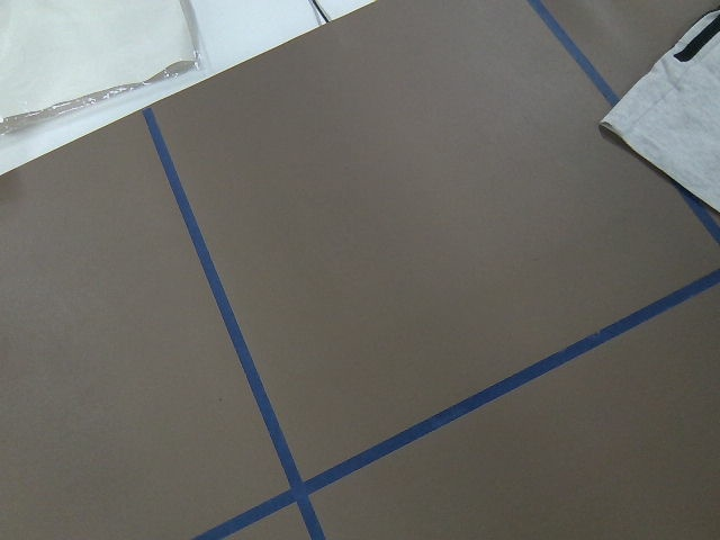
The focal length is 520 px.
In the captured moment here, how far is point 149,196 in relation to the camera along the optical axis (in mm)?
503

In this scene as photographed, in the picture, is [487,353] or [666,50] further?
[666,50]

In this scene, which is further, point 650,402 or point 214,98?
point 214,98

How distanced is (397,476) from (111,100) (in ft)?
1.88

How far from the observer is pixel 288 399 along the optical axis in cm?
43.1

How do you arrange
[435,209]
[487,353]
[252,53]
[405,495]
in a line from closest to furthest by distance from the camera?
[405,495] → [487,353] → [435,209] → [252,53]

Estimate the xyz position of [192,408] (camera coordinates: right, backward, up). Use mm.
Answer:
(-140, -436, -113)

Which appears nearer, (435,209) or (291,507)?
(291,507)

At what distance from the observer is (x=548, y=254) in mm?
447

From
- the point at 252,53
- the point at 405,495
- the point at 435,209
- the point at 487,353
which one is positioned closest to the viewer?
the point at 405,495

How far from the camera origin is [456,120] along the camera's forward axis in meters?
0.50

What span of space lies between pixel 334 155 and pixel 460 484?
1.006ft

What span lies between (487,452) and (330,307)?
172mm

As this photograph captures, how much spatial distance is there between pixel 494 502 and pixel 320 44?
456 millimetres

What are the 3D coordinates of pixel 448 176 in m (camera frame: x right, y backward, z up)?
(0.080, -0.479, 0.089)

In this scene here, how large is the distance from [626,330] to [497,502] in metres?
0.17

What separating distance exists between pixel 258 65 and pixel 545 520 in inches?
19.21

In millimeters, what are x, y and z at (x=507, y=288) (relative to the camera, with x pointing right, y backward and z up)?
(124, -441, -13)

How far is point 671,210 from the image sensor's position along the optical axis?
44.8 centimetres

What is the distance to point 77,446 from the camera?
0.44 metres

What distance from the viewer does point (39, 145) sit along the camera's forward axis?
2.149 feet

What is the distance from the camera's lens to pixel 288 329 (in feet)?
1.47

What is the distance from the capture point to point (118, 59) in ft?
2.24
